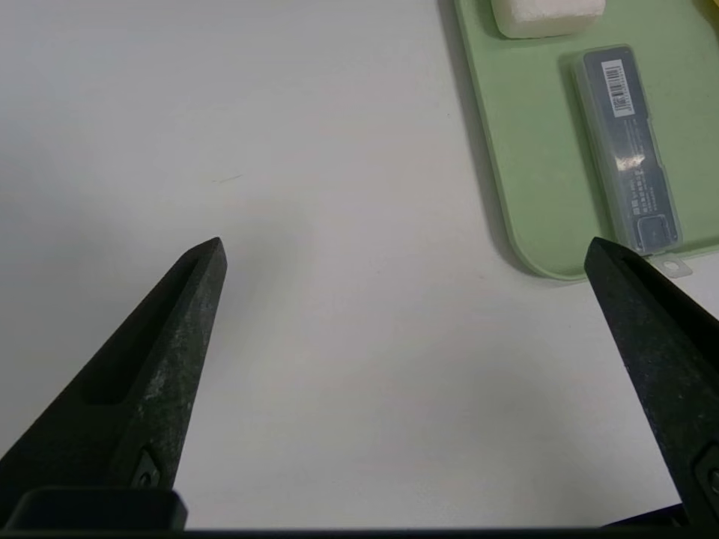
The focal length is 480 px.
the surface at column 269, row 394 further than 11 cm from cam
Yes
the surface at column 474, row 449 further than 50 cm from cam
No
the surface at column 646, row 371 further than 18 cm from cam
No
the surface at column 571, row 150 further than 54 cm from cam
No
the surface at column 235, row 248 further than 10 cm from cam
Yes
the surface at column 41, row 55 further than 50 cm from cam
No
